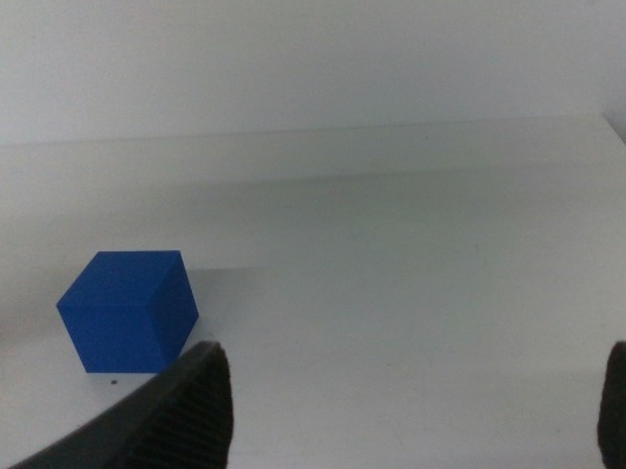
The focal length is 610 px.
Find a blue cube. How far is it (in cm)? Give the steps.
Pixel: (127, 307)
Opposite edges: (60, 312), (196, 312)
Size in the image = 196 − 60 = 136 px
Real size ≈ 7.5 cm
Distance = focal length × real size / size in the image = 610 × 7.5 / 136 = 33.6 cm
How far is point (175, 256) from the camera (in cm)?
34.9
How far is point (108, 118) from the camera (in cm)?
62.6
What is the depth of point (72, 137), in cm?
63.8
